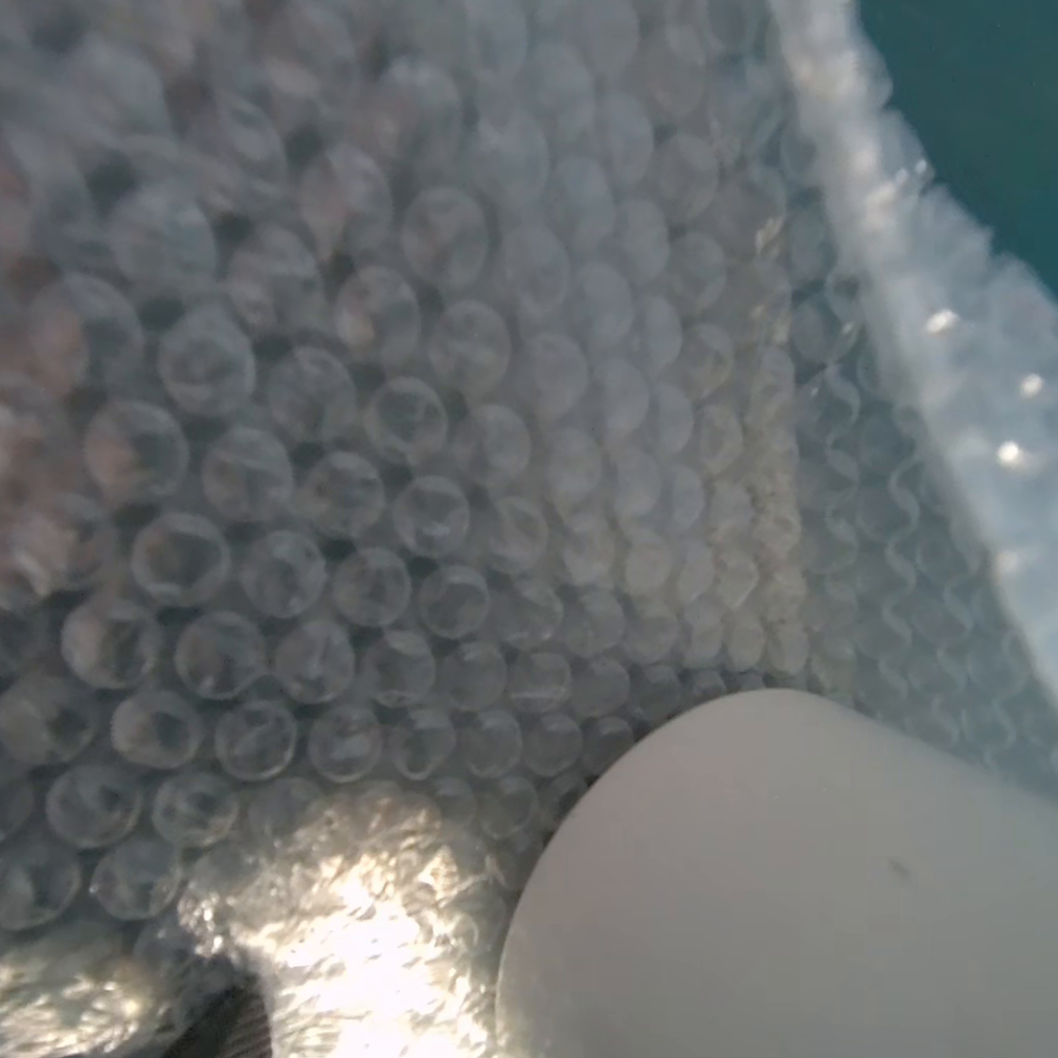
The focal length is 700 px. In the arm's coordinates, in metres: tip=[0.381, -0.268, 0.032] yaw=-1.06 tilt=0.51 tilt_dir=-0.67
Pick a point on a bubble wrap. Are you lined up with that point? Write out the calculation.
Bubble wrap: pixel (67, 696)
Spot straight below the gripper: (521, 903)
Gap right in the image ~ -0.050 m
Gap up in the image ~ 0.041 m
Image right, in the arm's axes = (cos(yaw), sin(yaw)) = (cos(-1.06), sin(-1.06)) = (0.489, -0.872)
Image up, in the arm's axes = (-sin(yaw), cos(yaw)) = (0.872, 0.489)
Move = gap right * image right + gap up * image up = -0.050 * (0.489, -0.872) + 0.041 * (0.872, 0.489) = (0.011, 0.064) m
New position = tip + move = (0.381, -0.268) + (0.011, 0.064) = (0.392, -0.204) m
Length of the move = sqrt(0.011**2 + 0.064**2) = 0.065 m
Lined up (within 0.02 m)? 0.065 >= 0.02, so no
